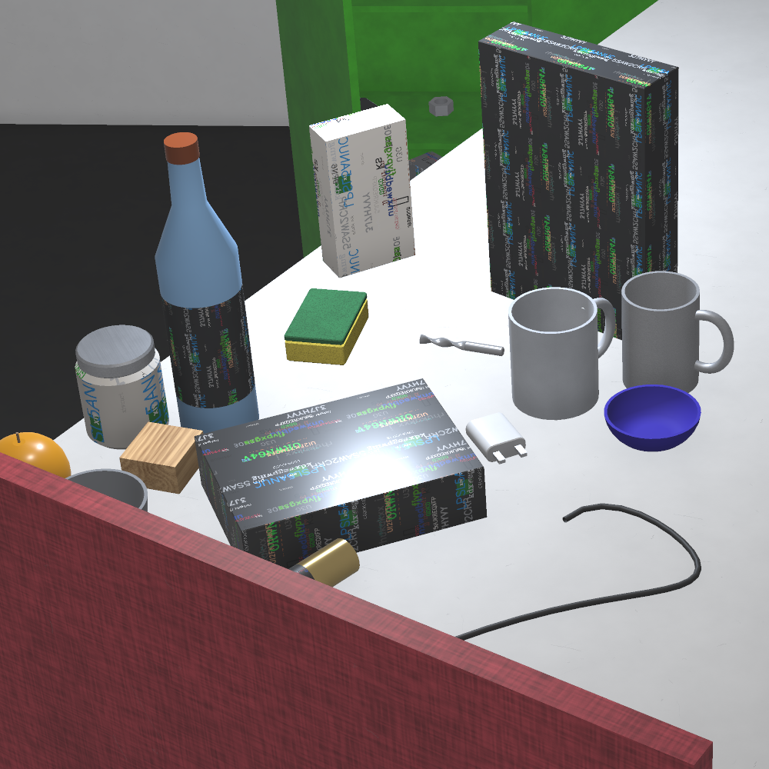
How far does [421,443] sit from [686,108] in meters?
0.815

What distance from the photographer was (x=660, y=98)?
6.298ft

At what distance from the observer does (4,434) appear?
11.480 ft

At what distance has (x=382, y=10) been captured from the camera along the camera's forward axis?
3555mm

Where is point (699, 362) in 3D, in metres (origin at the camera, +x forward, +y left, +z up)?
(1.972, -0.299, 0.021)

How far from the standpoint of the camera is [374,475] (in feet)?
5.940

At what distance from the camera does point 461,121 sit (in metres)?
3.747

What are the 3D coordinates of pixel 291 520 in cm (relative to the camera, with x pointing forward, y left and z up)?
(176.9, 7.9, -11.6)

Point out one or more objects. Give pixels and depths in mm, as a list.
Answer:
- box (577,164): 1996 mm

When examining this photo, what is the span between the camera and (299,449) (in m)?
1.852

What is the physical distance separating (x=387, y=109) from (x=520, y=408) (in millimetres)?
388

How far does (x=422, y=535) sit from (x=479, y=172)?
679mm

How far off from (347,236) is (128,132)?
7.638ft

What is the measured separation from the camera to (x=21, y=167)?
4.327 m

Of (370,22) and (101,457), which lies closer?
(101,457)

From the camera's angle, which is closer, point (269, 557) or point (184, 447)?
point (269, 557)

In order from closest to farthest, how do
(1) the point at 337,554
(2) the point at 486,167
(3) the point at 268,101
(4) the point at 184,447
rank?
(1) the point at 337,554, (4) the point at 184,447, (2) the point at 486,167, (3) the point at 268,101

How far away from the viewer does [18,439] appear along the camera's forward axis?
6.095 feet
